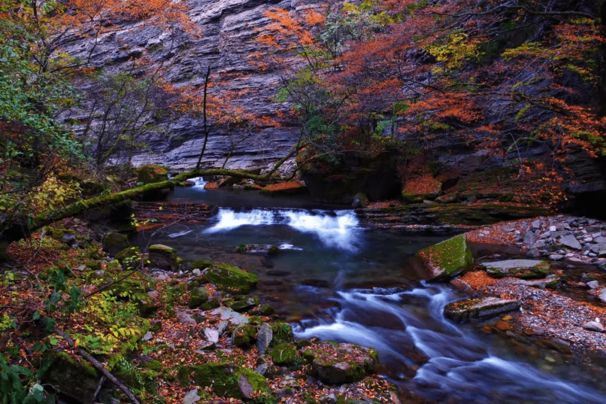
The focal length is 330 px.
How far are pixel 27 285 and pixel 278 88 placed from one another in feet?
69.5

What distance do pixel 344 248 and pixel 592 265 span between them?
6354 millimetres

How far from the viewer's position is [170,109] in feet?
63.6

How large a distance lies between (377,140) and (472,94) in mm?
5731

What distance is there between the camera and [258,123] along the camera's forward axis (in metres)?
26.2

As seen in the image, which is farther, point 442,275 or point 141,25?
point 141,25

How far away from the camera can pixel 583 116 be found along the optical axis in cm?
841

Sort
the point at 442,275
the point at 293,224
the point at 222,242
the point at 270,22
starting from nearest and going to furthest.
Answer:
the point at 442,275 < the point at 222,242 < the point at 293,224 < the point at 270,22

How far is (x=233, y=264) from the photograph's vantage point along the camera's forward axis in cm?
890

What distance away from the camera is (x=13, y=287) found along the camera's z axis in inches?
153

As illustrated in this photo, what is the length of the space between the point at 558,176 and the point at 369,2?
13.0m

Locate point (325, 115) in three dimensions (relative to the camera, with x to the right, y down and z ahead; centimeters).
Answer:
(114, -442, 1673)

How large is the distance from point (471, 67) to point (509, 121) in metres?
3.47

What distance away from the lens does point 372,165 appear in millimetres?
16453

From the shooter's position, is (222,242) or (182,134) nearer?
(222,242)

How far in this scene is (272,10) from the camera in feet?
99.2

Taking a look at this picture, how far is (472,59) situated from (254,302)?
47.3ft

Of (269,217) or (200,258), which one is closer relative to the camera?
(200,258)

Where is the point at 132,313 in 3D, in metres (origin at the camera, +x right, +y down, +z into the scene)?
(-2.25, 1.48, 4.32)

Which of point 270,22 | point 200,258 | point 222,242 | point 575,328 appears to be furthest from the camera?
point 270,22

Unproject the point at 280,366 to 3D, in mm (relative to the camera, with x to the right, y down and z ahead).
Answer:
(-294, 2132, 4223)

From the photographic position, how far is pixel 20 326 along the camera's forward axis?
9.90 feet

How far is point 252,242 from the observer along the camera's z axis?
11.3 m
